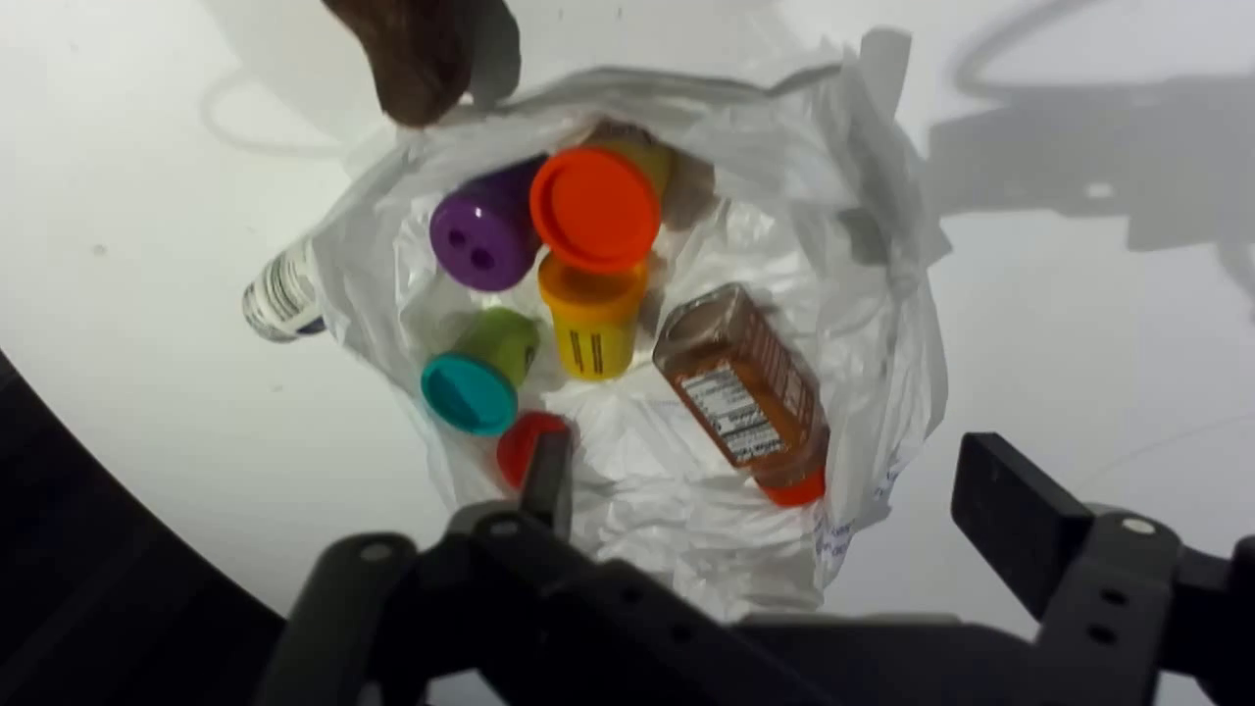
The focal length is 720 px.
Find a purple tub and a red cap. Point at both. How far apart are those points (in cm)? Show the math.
Purple tub: at (482, 240), depth ≈ 29.6 cm
Red cap: at (794, 489), depth ≈ 35.6 cm
Difference in the image plane ≈ 18.2 cm
Depth difference = 35.6 - 29.6 = 6.0 cm
Total distance = √(difference in the image plane² + depth difference²) = √(18.2² + 6.0²) = 19.2 cm
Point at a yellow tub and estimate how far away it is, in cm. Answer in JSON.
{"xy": [595, 338], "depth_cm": 33.4}
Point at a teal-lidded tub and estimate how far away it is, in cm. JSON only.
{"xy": [470, 391], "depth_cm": 37.1}
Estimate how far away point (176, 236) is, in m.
0.44
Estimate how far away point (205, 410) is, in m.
0.56
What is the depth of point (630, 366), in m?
0.39
